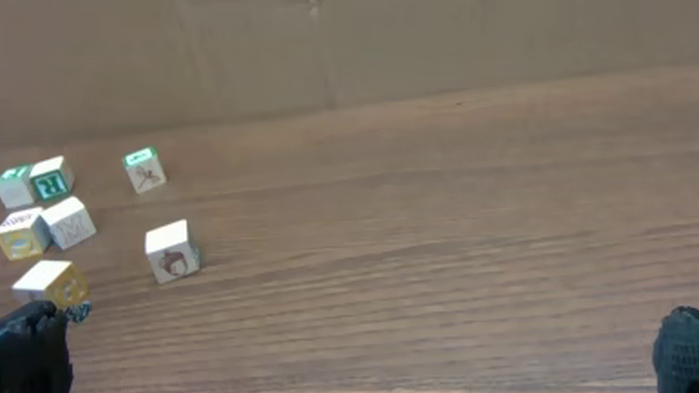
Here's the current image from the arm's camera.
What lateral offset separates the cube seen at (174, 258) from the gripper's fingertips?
Left by 0.147 m

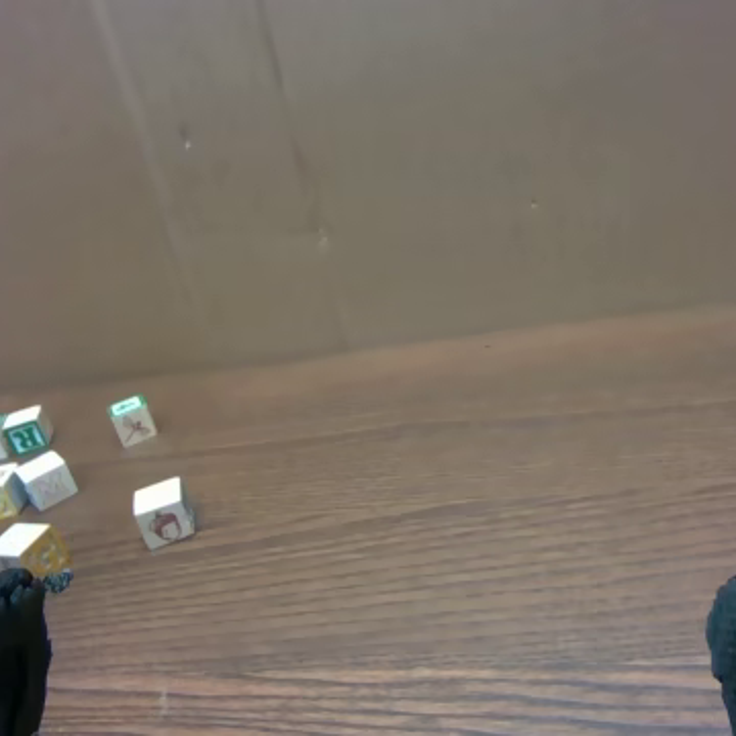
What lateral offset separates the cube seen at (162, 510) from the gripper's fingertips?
Left by 0.148 m

